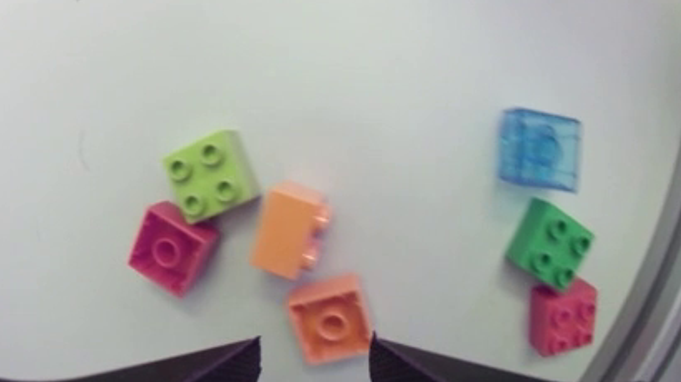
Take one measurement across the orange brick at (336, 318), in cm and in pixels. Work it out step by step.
Actual size ≈ 3.2 cm
Opposite edges: (294, 329), (366, 311)
Size in pixels = √((366 − 294)² + (329 − 311)²) = 74 px
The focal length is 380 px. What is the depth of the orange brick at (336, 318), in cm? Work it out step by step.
Distance from the camera = focal length × actual size ÷ size in pixels = 380 × 3.2 ÷ 74 = 16.4 cm
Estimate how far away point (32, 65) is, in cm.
16.3
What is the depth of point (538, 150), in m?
0.130
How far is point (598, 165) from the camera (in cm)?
14.5
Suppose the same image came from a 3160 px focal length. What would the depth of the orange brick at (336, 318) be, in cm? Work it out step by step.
Distance from the camera = focal length × actual size ÷ size in pixels = 3160 × 3.2 ÷ 74 = 136.6 cm
